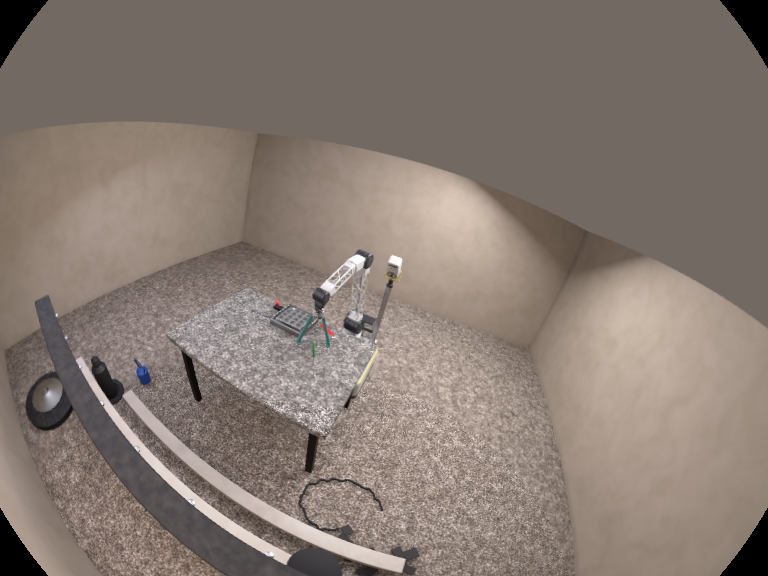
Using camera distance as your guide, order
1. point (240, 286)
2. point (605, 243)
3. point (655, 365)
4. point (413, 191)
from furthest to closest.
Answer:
point (413, 191) > point (240, 286) > point (605, 243) > point (655, 365)

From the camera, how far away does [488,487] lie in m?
1.847

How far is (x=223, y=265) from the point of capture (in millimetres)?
4183

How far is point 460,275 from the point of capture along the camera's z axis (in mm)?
4360

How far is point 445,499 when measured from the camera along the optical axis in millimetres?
1705

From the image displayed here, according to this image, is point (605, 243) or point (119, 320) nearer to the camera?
point (119, 320)

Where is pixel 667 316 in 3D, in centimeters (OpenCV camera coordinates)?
(260.5, 26.2, 143.8)

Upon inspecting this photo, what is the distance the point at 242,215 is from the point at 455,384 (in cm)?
520.1

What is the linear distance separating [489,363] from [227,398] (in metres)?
3.498

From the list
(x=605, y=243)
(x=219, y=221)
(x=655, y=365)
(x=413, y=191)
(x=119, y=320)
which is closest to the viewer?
(x=655, y=365)

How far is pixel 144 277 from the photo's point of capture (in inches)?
120.75

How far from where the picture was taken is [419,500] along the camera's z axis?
1.671 metres

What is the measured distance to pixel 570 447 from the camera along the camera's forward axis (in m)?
2.136

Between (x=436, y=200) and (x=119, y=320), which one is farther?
(x=436, y=200)

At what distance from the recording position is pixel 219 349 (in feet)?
5.205

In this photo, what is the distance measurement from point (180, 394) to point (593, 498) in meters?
4.005

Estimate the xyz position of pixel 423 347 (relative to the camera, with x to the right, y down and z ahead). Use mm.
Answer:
(563, 848, 3707)

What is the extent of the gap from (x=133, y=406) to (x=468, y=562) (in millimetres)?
2955

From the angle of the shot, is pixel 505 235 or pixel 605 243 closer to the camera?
pixel 605 243

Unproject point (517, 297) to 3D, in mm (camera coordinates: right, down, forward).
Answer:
(2299, 164, 4200)

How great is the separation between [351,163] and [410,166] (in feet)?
3.340

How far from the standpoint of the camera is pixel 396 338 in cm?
374.0

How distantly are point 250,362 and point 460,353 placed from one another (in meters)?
3.041
